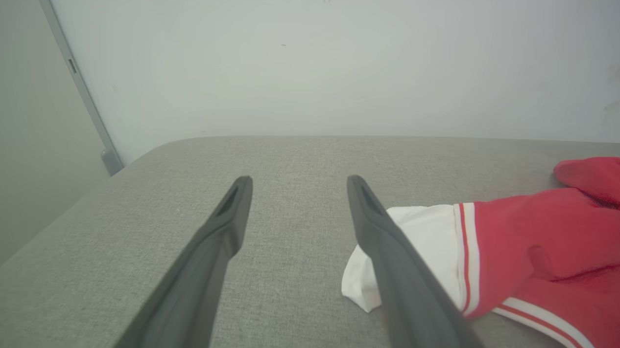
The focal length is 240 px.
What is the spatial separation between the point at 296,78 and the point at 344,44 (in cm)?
14.4

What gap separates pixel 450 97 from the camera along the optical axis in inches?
23.89

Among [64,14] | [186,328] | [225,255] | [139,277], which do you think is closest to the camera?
[186,328]

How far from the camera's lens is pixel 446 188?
0.308 metres

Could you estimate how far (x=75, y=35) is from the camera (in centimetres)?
59.2

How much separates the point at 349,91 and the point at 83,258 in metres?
0.597

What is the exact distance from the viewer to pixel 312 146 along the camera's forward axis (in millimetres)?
436

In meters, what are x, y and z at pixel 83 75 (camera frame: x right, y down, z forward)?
(-0.664, -0.290, 0.651)

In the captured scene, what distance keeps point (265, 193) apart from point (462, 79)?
573 mm

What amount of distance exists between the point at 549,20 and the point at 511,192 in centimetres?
50.4

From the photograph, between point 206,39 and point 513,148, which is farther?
point 206,39

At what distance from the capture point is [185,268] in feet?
0.204

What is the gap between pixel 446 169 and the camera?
34.5 cm

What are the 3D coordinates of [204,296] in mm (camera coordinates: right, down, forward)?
(-27, 32, 61)

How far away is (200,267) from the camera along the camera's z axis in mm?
64

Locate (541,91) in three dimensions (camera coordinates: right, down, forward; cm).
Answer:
(58.5, -20.9, 57.5)

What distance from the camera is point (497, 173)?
1.098 ft

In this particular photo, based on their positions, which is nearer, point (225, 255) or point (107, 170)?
point (225, 255)

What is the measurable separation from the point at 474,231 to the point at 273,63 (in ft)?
1.858

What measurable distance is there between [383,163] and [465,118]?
42.7 cm

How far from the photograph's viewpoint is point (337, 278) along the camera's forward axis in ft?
0.701

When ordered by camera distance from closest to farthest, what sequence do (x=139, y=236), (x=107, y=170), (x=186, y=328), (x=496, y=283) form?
(x=186, y=328) → (x=496, y=283) → (x=139, y=236) → (x=107, y=170)

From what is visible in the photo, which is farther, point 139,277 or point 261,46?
point 261,46
